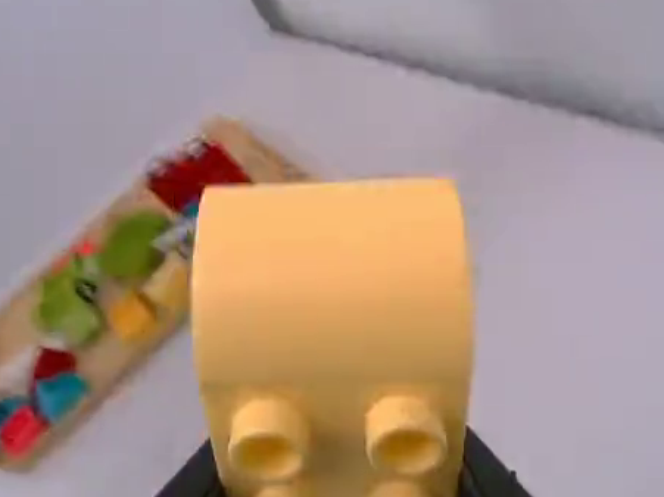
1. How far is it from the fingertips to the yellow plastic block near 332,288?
1.7 inches
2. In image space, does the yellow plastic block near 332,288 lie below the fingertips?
no
